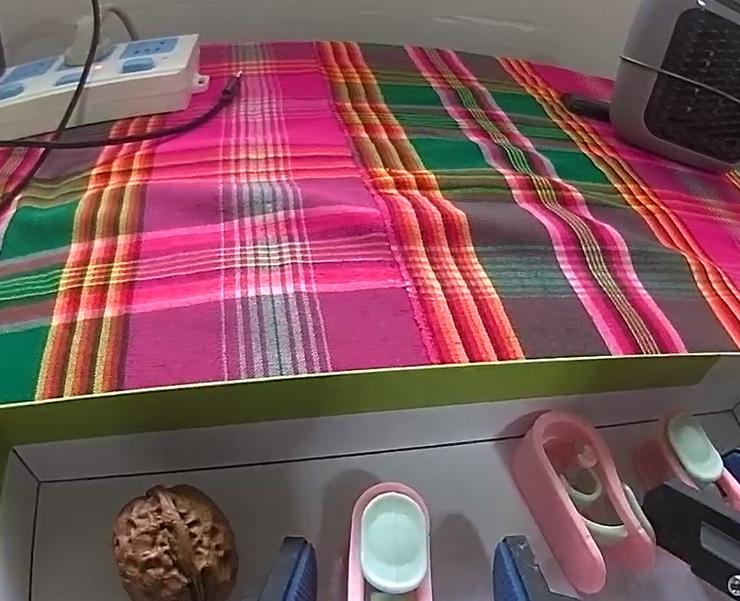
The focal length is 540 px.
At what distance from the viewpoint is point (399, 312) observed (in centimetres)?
18.5

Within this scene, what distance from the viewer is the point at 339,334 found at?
175 millimetres

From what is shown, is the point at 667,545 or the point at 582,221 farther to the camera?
the point at 582,221

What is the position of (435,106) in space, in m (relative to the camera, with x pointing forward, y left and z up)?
(0.321, -0.038, 0.122)

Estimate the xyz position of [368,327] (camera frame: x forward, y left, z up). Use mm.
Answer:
(179, 0, -9)

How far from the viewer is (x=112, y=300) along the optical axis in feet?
0.58

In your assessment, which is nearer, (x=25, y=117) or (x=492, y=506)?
(x=492, y=506)

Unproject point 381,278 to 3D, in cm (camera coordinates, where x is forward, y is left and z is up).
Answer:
(19.7, -0.4, 0.8)

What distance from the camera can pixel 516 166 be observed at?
27.7 cm

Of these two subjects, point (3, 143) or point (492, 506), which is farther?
point (3, 143)

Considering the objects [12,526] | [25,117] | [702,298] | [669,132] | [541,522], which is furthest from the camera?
[669,132]

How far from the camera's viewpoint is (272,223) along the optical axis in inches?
8.33

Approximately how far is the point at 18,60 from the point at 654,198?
0.52 meters

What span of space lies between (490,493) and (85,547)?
0.11 meters

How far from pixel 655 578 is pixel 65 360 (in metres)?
0.19

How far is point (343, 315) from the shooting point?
18.1cm

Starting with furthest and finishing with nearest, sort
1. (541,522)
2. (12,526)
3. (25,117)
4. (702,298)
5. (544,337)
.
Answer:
(25,117) → (702,298) → (544,337) → (541,522) → (12,526)

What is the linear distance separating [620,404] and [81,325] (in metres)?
0.18

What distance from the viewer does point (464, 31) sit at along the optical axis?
0.48 meters

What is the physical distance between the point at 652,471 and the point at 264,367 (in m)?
0.12

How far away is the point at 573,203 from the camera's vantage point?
0.26 metres

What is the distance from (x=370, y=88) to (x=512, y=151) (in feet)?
0.34

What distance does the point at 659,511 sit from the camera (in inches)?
4.66
